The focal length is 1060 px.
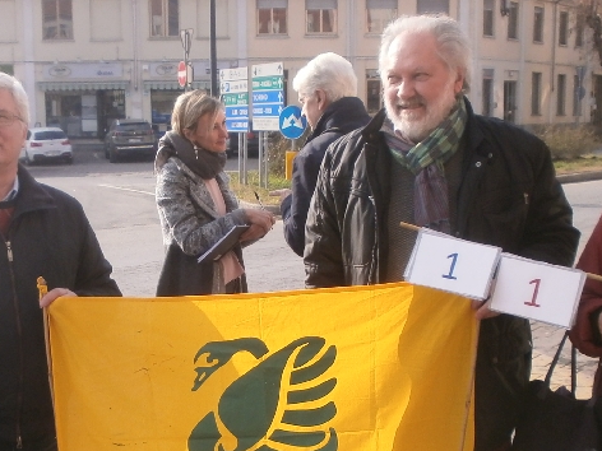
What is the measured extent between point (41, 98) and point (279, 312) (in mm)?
44832

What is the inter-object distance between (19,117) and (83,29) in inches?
1742

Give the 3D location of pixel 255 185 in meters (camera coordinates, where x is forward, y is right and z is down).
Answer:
(23.77, -1.02, -0.89)

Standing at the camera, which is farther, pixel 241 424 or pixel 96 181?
pixel 96 181

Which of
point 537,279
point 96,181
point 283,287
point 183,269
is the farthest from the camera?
point 96,181

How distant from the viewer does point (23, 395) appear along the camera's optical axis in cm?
299

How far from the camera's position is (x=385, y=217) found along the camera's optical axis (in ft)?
10.9

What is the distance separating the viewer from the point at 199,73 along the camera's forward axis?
4645 centimetres

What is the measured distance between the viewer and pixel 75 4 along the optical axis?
4570 cm

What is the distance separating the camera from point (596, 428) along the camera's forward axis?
9.96 ft

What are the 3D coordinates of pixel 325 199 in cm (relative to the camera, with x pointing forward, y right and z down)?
(349, 8, -8)

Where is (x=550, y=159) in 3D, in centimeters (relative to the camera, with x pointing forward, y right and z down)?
(350, 80, -21)

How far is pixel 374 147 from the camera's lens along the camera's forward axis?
10.9 ft

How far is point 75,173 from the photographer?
33139 mm

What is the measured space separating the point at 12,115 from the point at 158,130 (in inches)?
1616

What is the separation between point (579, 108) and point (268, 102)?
39277 mm

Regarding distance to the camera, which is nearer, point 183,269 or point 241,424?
point 241,424

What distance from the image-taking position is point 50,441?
3120 mm

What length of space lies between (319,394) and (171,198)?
72.9 inches

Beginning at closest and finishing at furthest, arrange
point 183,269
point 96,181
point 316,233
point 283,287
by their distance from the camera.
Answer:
point 316,233 < point 183,269 < point 283,287 < point 96,181

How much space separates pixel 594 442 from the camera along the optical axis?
3.01m

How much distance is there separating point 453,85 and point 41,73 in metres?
44.6

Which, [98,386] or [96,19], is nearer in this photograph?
[98,386]
